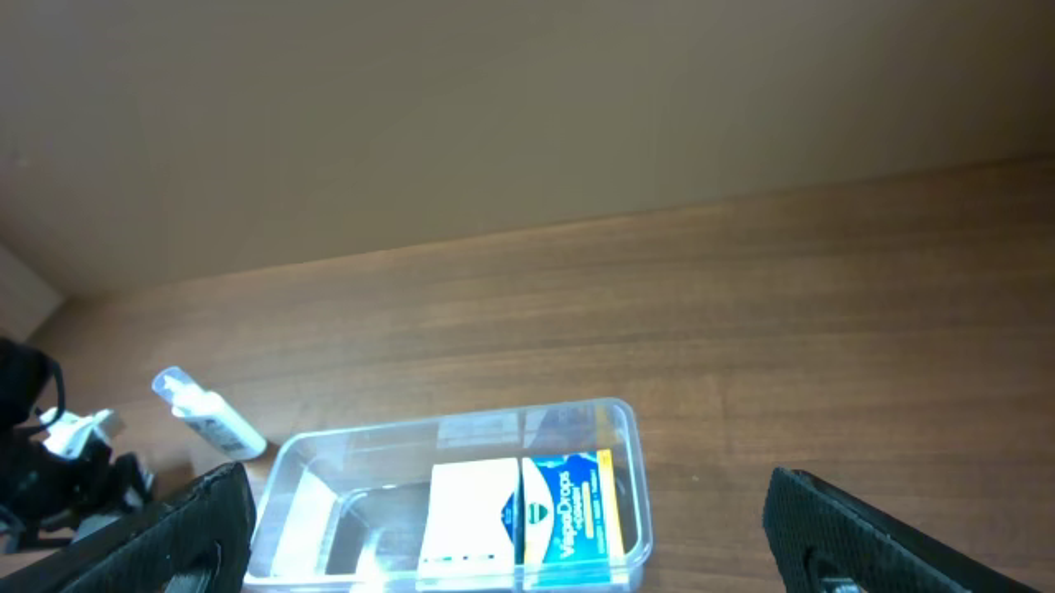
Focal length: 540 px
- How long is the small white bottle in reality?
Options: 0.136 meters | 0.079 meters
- 0.136 meters
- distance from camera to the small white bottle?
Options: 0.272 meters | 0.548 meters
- 0.548 meters
